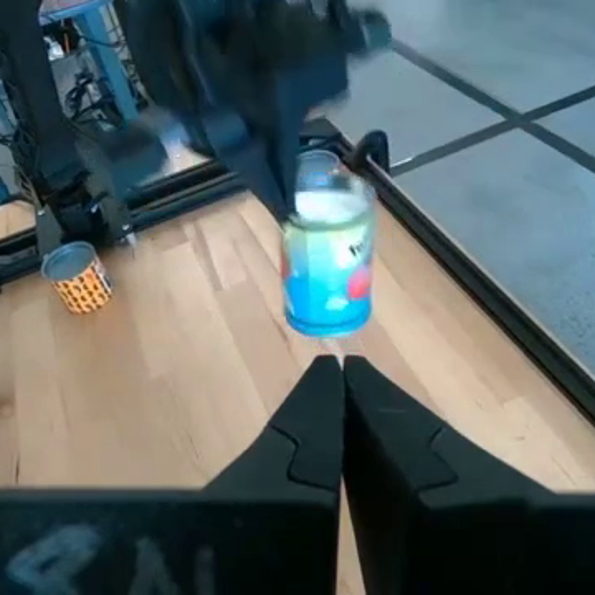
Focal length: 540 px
Prompt: What's the actual width across the orange-labelled can seen at x=75, y=271? Roughly is fine.
Response: 57 mm.

Prompt: What's the range from the camera to the blue-labelled can seen at x=328, y=232? Roughly is fine.
Response: 347 mm.

Prompt: What is the direct line distance between the blue-labelled can seen at x=328, y=232 and the orange-labelled can seen at x=75, y=271? Roughly is fine.
Response: 377 mm.

Prompt: How long is the orange-labelled can seen at x=75, y=271 in reality? Roughly is fine.
Response: 82 mm.

